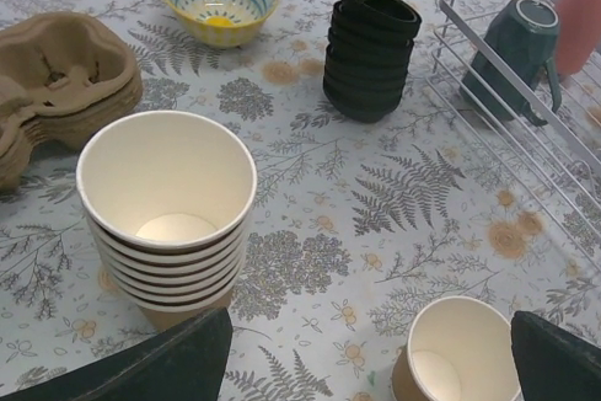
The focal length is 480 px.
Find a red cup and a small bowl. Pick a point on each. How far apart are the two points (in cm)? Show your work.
Red cup: pixel (586, 4), depth ≈ 56.9 cm
Small bowl: pixel (224, 1), depth ≈ 55.6 cm
Difference across the image ≈ 42.9 cm
Depth difference = 56.9 − 55.6 = 1.3 cm
Straight-line distance = √(difference across the image² + depth difference²) = √(42.9² + 1.3²) = 42.9 cm
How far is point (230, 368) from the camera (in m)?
0.38
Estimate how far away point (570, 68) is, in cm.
63.6
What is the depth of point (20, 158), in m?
0.37
